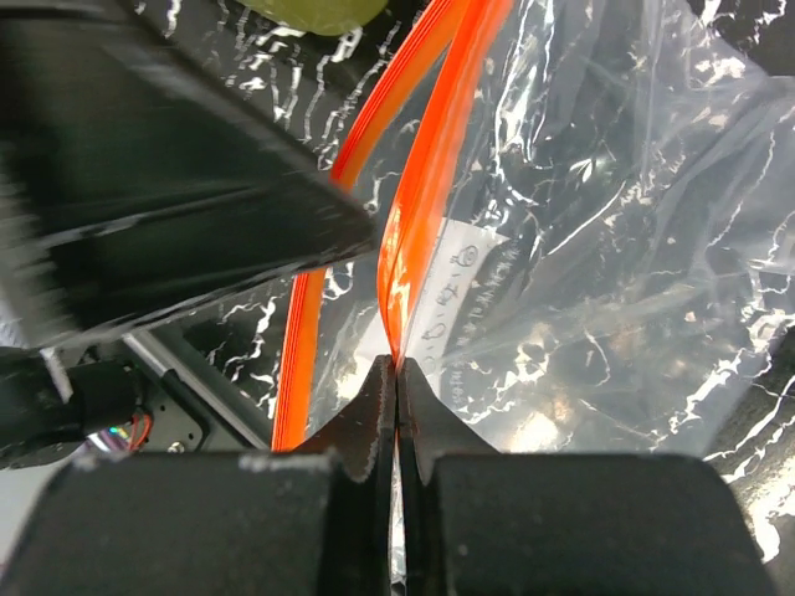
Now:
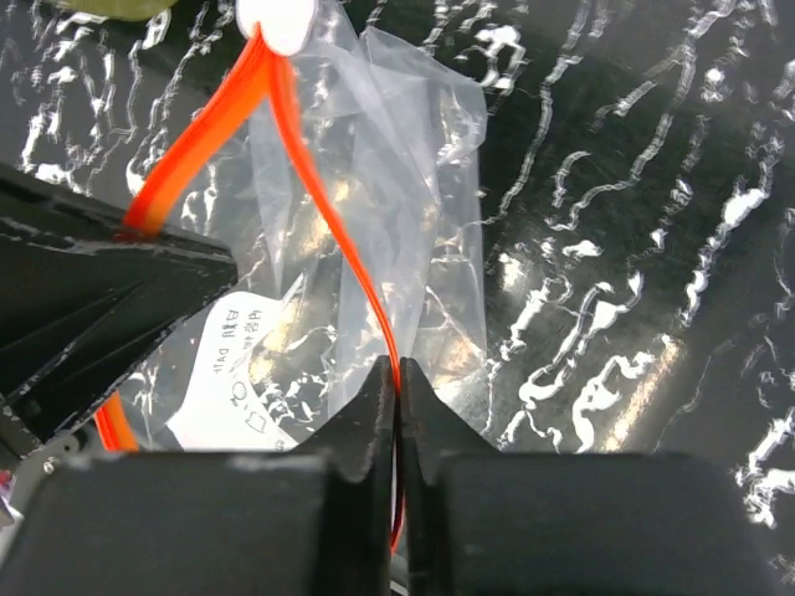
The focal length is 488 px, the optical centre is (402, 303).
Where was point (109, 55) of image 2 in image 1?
[298, 68]
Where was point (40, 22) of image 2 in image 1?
[242, 37]
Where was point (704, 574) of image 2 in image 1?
on the gripper
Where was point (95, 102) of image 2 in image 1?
[277, 109]
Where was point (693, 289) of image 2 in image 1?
out of view
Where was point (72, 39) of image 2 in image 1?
[268, 52]
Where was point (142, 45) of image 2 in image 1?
[331, 59]
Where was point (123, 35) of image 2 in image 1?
[314, 50]
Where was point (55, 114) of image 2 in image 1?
hidden
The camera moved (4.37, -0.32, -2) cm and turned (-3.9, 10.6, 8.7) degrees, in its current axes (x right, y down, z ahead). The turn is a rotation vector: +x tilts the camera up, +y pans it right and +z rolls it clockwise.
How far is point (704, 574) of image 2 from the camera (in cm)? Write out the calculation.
In image 1: it moves with the camera, so can't triangulate
Depth ≈ 2.9 cm
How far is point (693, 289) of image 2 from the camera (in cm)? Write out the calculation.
In image 1: out of view, so can't triangulate
Depth ≈ 32.9 cm
